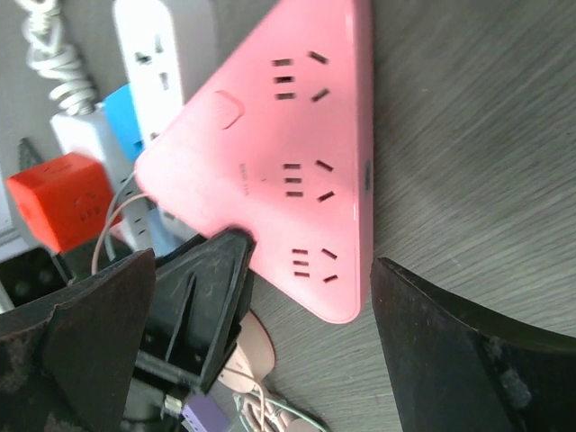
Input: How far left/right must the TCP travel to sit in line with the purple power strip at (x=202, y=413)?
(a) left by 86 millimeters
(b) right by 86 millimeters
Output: a
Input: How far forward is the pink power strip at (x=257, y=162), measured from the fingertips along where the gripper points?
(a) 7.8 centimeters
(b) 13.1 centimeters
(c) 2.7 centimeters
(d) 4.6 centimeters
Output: d
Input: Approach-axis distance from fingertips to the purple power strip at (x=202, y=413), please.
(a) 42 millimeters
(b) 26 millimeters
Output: a
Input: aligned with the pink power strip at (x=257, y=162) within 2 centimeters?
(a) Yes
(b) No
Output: a
